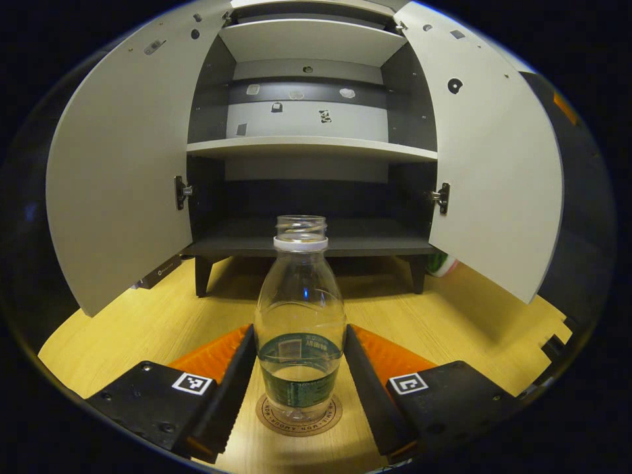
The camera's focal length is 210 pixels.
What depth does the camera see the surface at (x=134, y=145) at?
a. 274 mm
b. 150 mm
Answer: b
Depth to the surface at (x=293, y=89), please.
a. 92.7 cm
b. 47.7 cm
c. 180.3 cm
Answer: b
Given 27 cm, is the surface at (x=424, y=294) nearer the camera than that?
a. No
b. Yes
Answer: a
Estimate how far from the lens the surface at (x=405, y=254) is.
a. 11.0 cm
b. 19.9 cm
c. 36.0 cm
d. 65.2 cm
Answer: c
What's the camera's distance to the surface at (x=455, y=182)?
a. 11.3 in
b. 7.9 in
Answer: a
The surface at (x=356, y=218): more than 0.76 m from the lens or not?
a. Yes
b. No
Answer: b
